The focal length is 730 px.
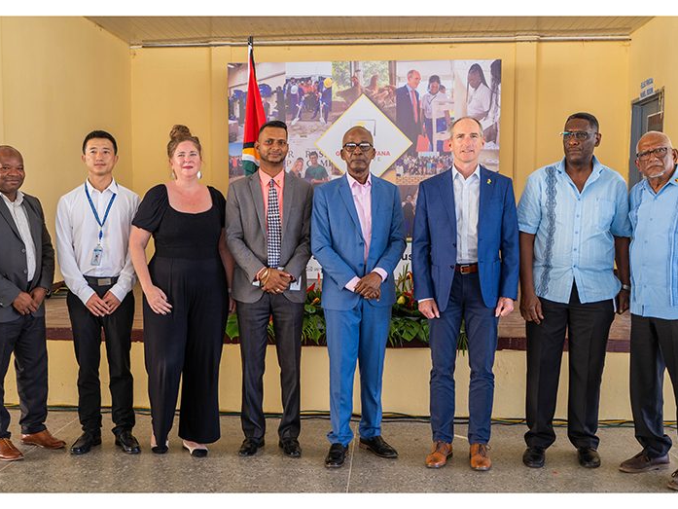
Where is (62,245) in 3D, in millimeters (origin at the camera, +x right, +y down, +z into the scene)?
(-1493, -47, 3943)

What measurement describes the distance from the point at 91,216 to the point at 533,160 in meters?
5.94

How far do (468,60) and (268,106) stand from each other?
91.6 inches

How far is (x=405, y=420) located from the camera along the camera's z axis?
184 inches

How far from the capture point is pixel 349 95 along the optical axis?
836cm

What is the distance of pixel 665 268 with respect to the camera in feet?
11.5

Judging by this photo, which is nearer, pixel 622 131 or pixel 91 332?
pixel 91 332

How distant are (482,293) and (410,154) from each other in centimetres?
482

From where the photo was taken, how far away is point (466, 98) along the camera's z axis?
323 inches

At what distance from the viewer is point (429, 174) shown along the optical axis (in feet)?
27.4

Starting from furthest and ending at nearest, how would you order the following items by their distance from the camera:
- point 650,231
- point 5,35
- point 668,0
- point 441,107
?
1. point 441,107
2. point 5,35
3. point 650,231
4. point 668,0

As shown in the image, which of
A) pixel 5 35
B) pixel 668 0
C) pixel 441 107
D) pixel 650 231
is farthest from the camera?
pixel 441 107

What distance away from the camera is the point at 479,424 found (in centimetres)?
380

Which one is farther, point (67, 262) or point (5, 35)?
point (5, 35)

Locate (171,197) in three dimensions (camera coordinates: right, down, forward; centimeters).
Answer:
(-89, -30, 386)

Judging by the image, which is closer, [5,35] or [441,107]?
[5,35]

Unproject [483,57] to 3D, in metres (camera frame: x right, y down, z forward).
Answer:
(1.71, -2.32, 8.57)

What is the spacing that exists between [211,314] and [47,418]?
5.28ft

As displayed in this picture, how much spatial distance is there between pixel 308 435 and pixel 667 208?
7.76 ft

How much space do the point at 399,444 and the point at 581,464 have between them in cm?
101

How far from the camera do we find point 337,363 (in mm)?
3852

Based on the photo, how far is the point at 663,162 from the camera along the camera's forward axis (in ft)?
11.5

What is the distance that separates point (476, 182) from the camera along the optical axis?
148 inches
